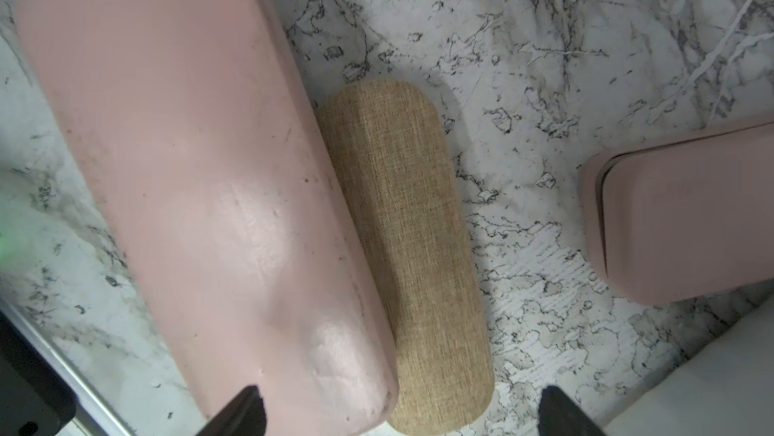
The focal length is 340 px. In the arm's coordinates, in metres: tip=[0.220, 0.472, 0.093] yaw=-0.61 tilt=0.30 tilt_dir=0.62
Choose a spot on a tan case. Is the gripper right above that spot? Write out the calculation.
Tan case: at (407, 259)
Where the gripper would land: (395, 313)
Gap right in the picture ~ 0.005 m
Gap up in the picture ~ 0.021 m
Picture right, in the arm's axes = (cos(yaw), sin(yaw)) = (cos(-0.61), sin(-0.61)) = (0.820, -0.573)
Picture up, in the arm's axes = (-sin(yaw), cos(yaw)) = (0.573, 0.820)
Move = gap right * picture right + gap up * picture up = 0.005 * (0.820, -0.573) + 0.021 * (0.573, 0.820) = (0.016, 0.014) m
Target = tip + move = (0.220, 0.472) + (0.016, 0.014) = (0.236, 0.486) m
Distance to move = sqrt(0.016**2 + 0.014**2) = 0.021 m
Lined up (within 0.02 m)? 0.021 >= 0.02, so no
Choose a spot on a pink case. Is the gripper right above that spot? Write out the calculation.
Pink case: at (199, 195)
Where the gripper would land: (395, 313)
Gap right in the picture ~ -0.058 m
Gap up in the picture ~ 0.050 m
Picture right, in the arm's axes = (cos(yaw), sin(yaw)) = (cos(-0.61), sin(-0.61)) = (0.820, -0.573)
Picture up, in the arm's axes = (-sin(yaw), cos(yaw)) = (0.573, 0.820)
Move = gap right * picture right + gap up * picture up = -0.058 * (0.820, -0.573) + 0.050 * (0.573, 0.820) = (-0.019, 0.074) m
Target = tip + move = (0.220, 0.472) + (-0.019, 0.074) = (0.201, 0.546) m
Distance to move = sqrt((-0.019)**2 + 0.074**2) = 0.076 m
Lined up (within 0.02 m)? 0.076 >= 0.02, so no
